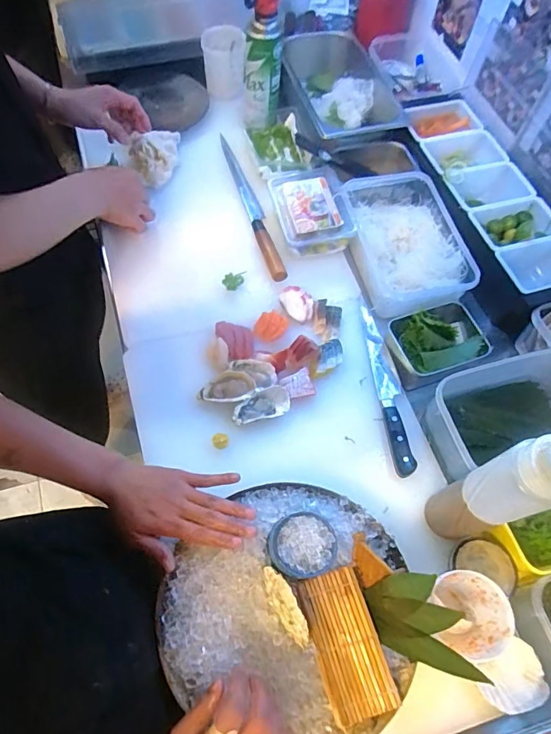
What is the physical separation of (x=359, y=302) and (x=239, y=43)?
23.90 inches

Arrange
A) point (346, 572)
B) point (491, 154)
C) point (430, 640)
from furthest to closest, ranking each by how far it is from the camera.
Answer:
point (491, 154), point (346, 572), point (430, 640)

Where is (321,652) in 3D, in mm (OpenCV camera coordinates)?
(49, 299, 447)

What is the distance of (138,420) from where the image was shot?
0.646 meters

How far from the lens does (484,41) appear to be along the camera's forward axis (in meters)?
0.943

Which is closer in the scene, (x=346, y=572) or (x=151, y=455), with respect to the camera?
(x=346, y=572)

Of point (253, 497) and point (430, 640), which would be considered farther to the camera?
point (253, 497)

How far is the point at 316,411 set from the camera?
25.89 inches

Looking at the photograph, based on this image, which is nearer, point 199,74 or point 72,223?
point 72,223

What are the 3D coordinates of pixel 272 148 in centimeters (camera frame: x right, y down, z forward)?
(-1.0, -41.4, 94.4)

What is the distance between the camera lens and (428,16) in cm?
108.6

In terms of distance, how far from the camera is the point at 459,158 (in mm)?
951

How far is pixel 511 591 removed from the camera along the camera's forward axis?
54.6cm

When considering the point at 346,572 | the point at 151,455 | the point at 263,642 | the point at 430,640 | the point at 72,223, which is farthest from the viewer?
the point at 72,223

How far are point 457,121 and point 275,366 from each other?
0.644 m

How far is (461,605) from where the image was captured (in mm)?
533

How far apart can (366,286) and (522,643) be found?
56.1 cm

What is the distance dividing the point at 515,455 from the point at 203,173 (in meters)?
0.774

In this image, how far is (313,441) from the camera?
635 millimetres

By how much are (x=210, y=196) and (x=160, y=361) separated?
0.382 metres

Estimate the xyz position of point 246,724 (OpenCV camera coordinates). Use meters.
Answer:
(-0.024, 0.299, 0.346)

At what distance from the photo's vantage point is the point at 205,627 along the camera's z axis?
17.84 inches

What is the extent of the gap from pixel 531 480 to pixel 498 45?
850mm
